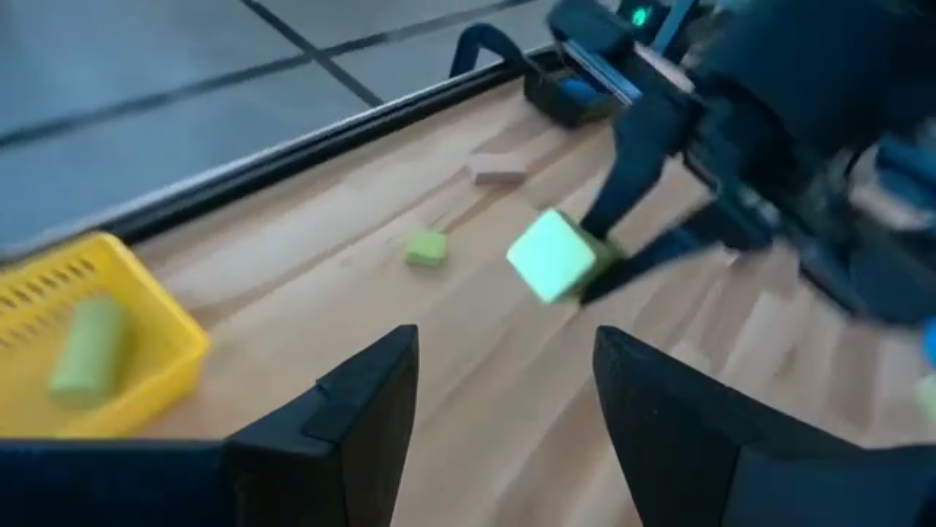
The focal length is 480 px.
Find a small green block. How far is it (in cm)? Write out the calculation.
Pixel: (427, 242)
Opposite edges: (407, 248), (445, 248)
Size in the image = 445 - 407 = 38 px
True size ≈ 3.3 cm
Distance = focal length · true size / size in the image = 480 · 3.3 / 38 = 41.7 cm
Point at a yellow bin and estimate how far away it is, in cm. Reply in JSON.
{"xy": [92, 268], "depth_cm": 30.0}
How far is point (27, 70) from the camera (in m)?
1.662
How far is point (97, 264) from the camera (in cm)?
30.0
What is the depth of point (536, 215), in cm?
50.1
